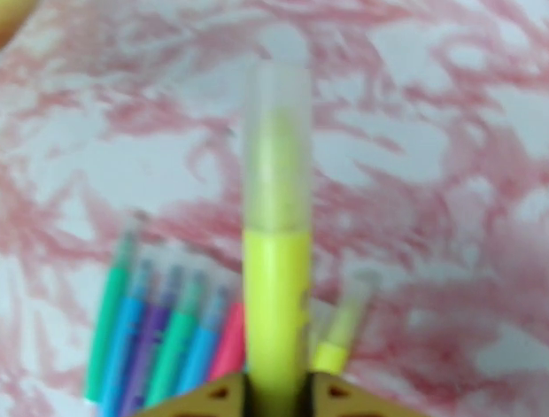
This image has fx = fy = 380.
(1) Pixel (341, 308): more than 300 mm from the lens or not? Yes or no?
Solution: No
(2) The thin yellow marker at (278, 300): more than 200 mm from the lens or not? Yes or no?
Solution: No
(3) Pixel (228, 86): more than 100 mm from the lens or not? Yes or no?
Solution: Yes
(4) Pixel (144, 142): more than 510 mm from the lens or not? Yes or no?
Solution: No
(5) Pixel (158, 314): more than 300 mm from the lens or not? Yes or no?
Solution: No
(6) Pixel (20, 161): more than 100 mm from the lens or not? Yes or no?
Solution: Yes
